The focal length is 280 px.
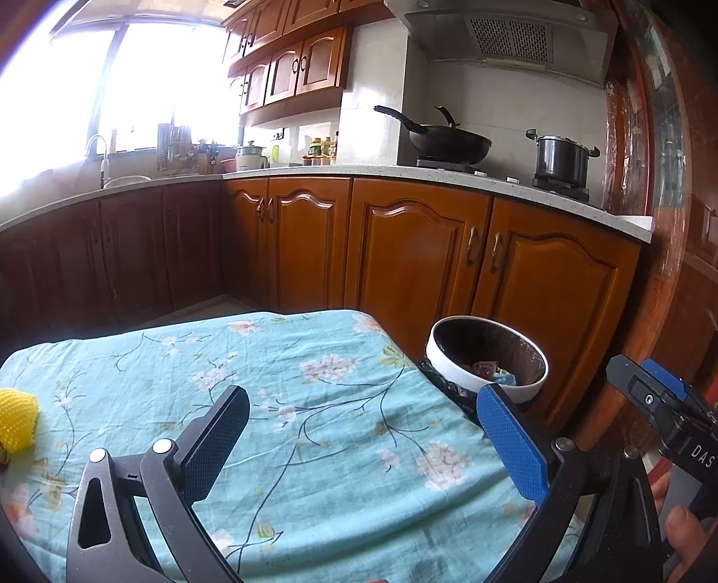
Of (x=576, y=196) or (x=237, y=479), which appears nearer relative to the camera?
(x=237, y=479)

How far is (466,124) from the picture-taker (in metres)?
1.07

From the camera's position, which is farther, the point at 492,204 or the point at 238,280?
the point at 238,280

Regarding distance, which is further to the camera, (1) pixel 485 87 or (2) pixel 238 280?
(2) pixel 238 280

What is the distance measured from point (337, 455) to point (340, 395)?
90mm

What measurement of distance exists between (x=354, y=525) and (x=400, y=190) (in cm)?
81.4

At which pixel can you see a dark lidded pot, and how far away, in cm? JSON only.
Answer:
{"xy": [561, 159], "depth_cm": 67.1}

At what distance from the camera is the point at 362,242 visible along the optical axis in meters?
0.92

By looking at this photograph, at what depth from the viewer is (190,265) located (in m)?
1.31

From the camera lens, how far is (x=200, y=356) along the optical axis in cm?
35.9

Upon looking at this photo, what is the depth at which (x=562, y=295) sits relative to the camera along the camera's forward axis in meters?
0.63

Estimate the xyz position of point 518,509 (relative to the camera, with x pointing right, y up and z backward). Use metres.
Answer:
(0.143, -0.187, -0.179)

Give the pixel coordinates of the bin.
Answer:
(476,381)

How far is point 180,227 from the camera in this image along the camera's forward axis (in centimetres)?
119.5

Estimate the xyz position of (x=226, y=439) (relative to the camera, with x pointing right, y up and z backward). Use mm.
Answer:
(-48, -47, -83)

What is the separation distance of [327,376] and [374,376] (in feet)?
0.20

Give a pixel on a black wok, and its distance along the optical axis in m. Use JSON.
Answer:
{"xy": [444, 139], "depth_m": 0.819}

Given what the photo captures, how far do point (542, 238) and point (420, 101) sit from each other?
91.3cm

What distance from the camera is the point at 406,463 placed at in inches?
9.52

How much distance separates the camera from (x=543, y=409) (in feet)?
2.48
